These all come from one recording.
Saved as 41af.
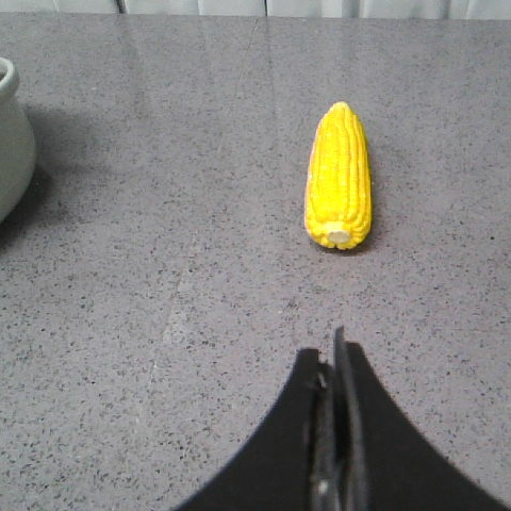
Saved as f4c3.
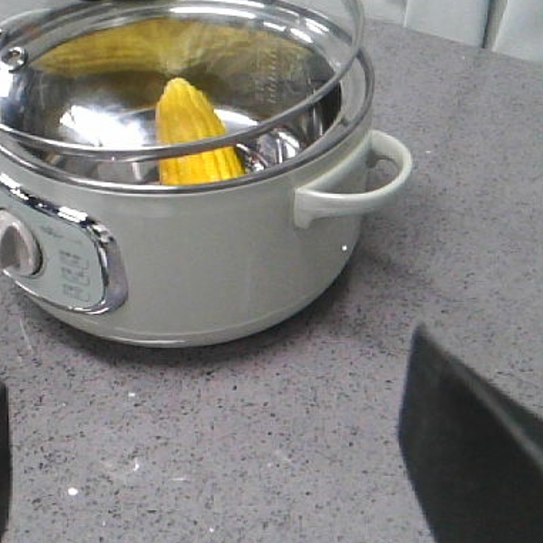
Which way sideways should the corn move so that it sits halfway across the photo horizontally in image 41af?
Left.

